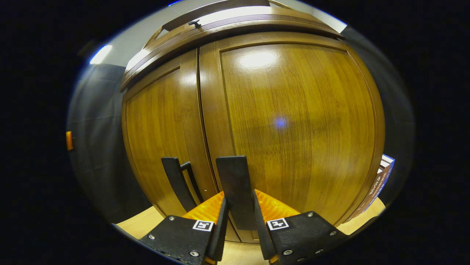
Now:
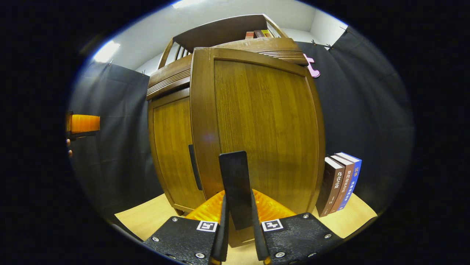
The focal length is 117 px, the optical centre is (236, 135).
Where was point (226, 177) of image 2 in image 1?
moved
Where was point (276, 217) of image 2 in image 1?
on the gripper
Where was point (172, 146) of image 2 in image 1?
[147, 152]
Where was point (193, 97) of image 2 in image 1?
moved
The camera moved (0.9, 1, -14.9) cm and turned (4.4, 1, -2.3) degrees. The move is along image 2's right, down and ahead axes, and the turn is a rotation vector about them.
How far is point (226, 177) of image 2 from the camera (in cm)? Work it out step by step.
Same point in image 1: it moved, so can't triangulate
Depth by eye ≈ 12.9 cm
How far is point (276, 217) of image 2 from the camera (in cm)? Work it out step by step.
Same point in image 1: it moves with the camera, so can't triangulate
Depth by eye ≈ 7.7 cm
